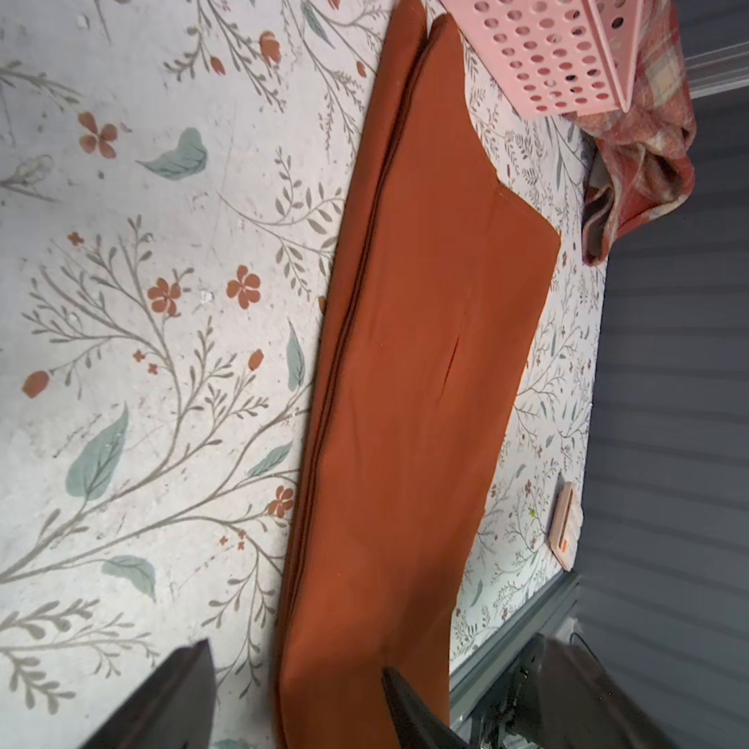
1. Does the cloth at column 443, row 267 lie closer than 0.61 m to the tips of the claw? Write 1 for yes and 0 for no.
1
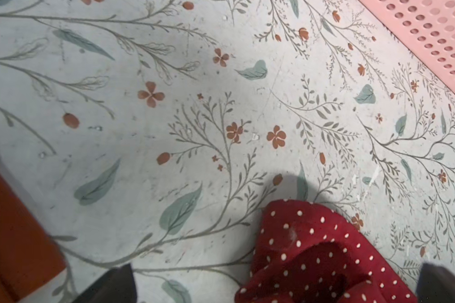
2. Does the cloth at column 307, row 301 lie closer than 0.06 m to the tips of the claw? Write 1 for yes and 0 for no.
0
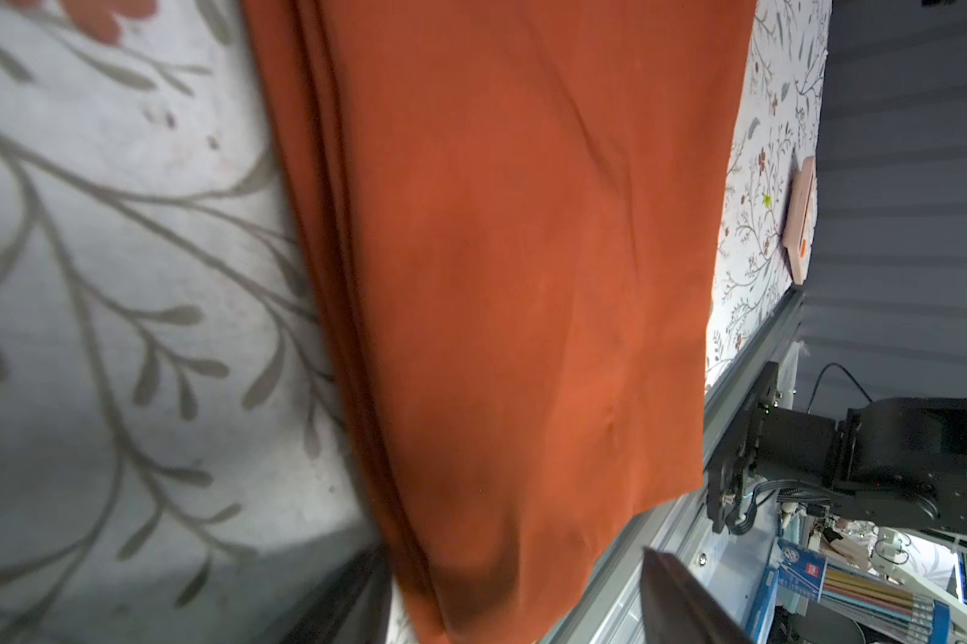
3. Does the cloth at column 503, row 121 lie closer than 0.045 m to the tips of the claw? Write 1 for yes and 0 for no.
0
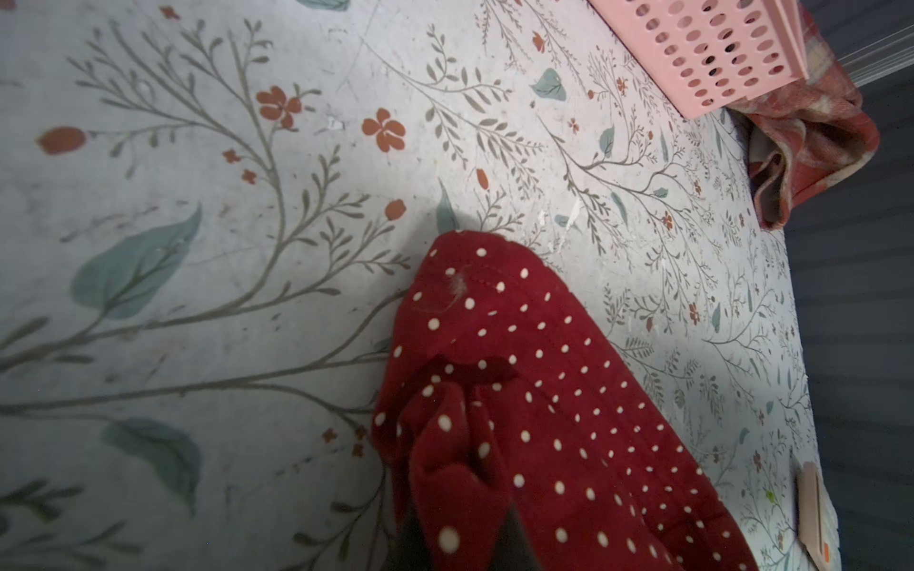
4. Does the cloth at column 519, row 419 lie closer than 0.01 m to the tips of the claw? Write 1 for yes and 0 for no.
0
